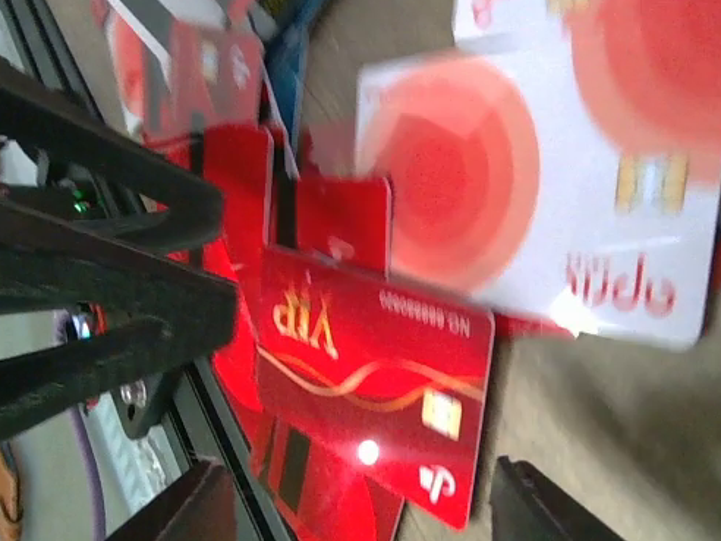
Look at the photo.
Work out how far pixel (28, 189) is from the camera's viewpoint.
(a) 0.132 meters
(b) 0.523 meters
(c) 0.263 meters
(c) 0.263 meters
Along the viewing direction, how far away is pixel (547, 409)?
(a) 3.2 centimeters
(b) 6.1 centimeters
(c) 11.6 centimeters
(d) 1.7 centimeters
(c) 11.6 centimeters
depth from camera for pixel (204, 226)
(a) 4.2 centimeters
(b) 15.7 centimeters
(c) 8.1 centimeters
(b) 15.7 centimeters
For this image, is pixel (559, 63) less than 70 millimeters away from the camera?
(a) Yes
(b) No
(b) No
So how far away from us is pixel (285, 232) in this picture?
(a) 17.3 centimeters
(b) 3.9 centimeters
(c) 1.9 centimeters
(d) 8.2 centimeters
(a) 17.3 centimeters
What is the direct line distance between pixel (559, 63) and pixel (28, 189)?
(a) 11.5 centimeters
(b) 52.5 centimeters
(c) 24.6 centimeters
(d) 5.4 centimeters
(c) 24.6 centimeters
